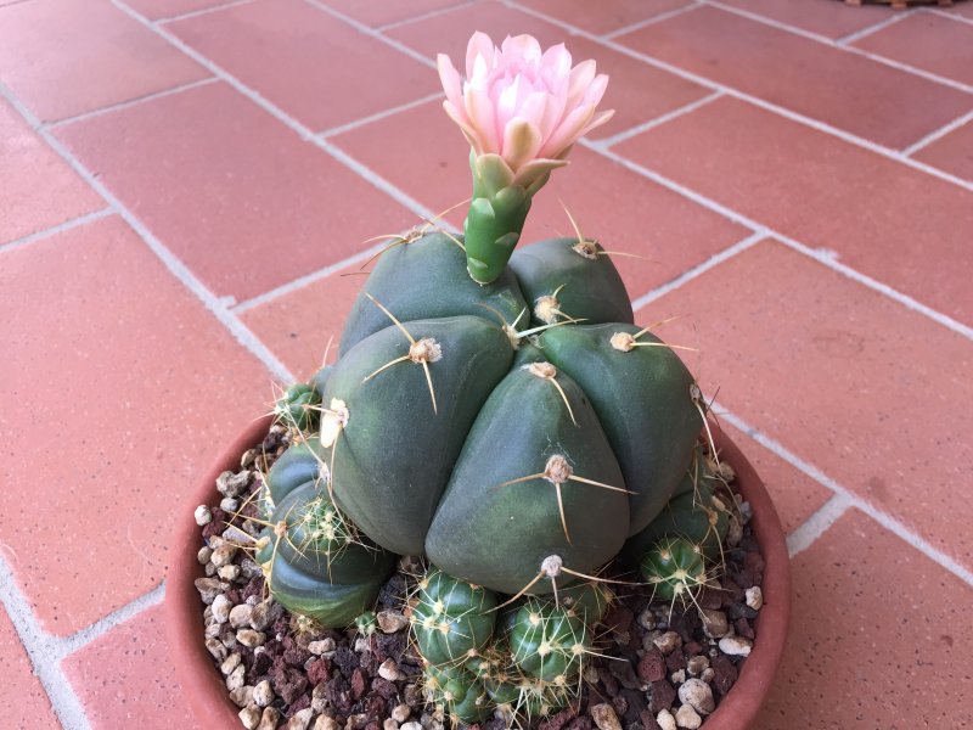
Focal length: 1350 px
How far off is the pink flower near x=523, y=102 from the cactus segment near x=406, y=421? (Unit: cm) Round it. approx. 8 centimetres
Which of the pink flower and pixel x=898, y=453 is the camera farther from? pixel x=898, y=453
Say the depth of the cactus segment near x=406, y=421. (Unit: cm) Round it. approx. 33 centimetres
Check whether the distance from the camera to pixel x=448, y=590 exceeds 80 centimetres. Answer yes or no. no
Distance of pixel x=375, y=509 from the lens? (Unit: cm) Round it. approx. 34 centimetres
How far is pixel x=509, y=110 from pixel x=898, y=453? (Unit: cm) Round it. approx. 24 centimetres
